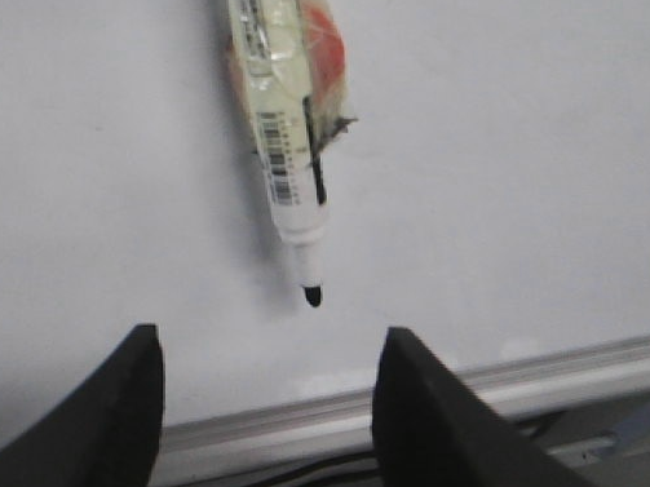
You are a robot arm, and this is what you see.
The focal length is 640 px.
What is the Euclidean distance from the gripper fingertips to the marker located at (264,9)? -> around 0.077 m
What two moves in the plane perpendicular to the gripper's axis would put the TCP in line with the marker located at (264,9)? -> left: 0.001 m; up: 0.060 m
